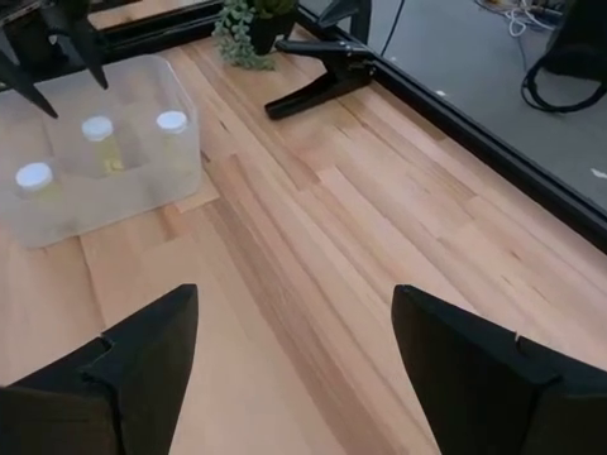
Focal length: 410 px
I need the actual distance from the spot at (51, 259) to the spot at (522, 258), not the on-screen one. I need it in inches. 16.0 in
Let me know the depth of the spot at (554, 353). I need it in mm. 73 mm
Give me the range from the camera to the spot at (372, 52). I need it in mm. 496 mm
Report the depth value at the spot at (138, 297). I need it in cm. 32.2 cm
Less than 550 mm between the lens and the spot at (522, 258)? yes
